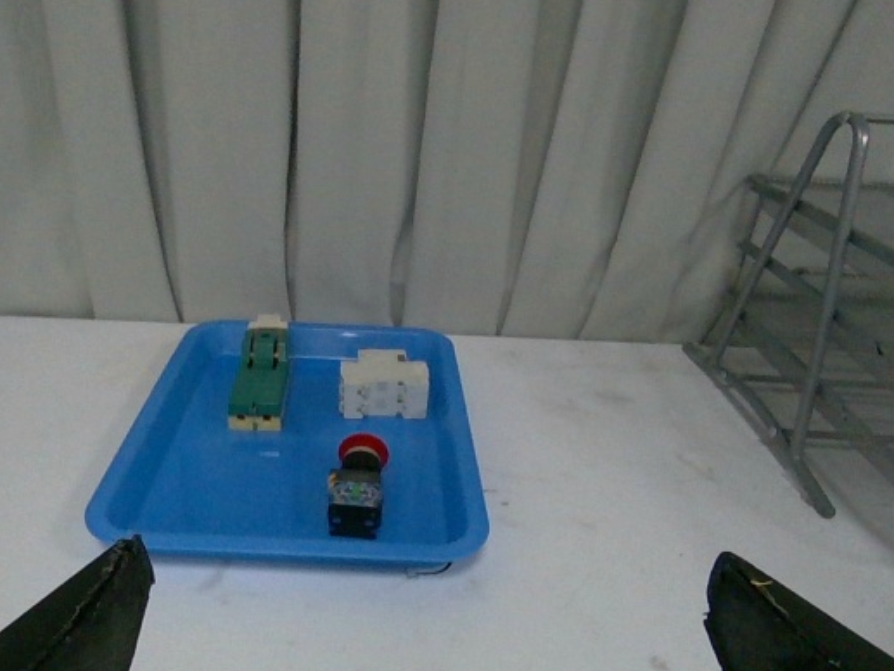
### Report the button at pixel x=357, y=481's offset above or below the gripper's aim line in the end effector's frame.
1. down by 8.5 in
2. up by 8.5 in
1

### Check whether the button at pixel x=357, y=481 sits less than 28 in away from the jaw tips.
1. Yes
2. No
1

